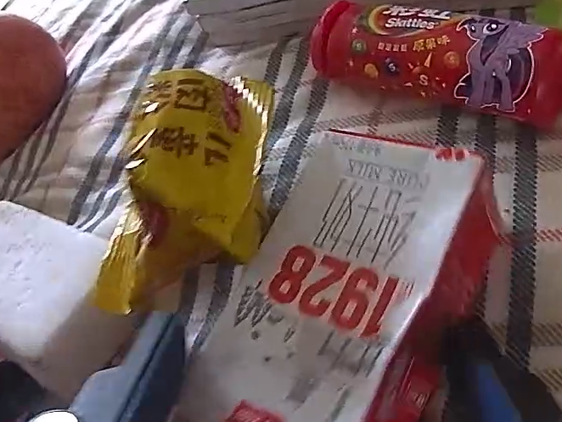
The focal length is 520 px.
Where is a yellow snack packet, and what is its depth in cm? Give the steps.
Position in the image: (196, 146)
Edge pixels: (128, 183), (265, 214)
Apparent size = √((265 - 128)² + (214 - 183)²) = 140 px
Actual size ≈ 3.5 cm
Distance from the camera = focal length × actual size / apparent size = 520 × 3.5 / 140 = 13.0 cm
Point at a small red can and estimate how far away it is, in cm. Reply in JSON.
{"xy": [493, 65], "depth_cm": 14.5}
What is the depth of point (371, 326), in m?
0.104
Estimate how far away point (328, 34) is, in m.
0.184
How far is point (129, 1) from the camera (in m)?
0.321
